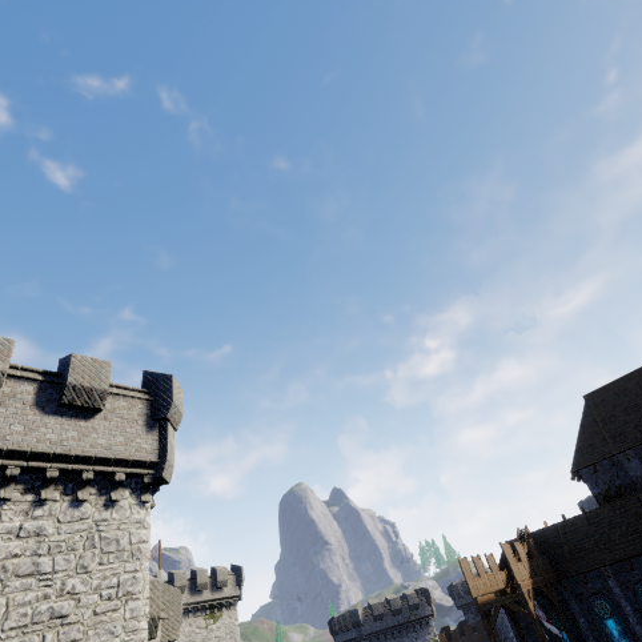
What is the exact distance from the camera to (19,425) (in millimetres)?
13065

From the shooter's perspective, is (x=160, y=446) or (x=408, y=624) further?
(x=408, y=624)

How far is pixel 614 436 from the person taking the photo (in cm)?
3233

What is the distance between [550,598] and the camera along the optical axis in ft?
87.7

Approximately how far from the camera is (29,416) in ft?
44.0

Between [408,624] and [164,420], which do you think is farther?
[408,624]

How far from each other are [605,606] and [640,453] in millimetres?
10443

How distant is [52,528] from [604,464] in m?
35.3

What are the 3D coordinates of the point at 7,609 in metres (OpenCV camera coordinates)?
(-7.74, 7.10, 11.03)

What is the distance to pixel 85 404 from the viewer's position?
47.6 feet

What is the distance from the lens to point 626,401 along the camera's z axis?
3353 cm

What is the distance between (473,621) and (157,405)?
226 ft

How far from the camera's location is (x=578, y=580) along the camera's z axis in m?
28.9

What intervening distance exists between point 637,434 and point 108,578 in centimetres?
3456

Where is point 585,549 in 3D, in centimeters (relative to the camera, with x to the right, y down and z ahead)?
(1803, 1548, 2928)

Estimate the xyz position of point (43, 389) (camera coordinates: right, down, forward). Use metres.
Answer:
(-8.96, 2.18, 14.11)

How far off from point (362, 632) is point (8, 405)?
180 ft

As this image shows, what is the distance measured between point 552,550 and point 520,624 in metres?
5.49

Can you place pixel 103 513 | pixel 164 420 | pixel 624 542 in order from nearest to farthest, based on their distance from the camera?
pixel 103 513
pixel 164 420
pixel 624 542

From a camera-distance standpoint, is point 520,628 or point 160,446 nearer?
point 160,446

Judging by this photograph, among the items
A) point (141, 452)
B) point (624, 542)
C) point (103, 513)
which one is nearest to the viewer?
point (103, 513)

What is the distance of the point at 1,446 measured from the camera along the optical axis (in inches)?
489

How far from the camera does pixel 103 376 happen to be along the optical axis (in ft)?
50.0
